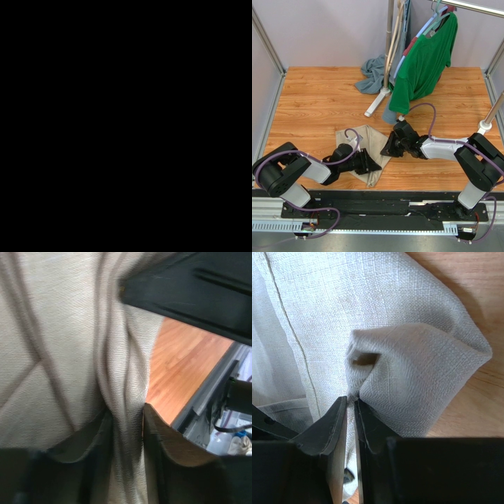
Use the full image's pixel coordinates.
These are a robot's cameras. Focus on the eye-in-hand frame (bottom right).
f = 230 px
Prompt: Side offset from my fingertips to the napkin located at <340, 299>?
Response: 0.2 inches to the left

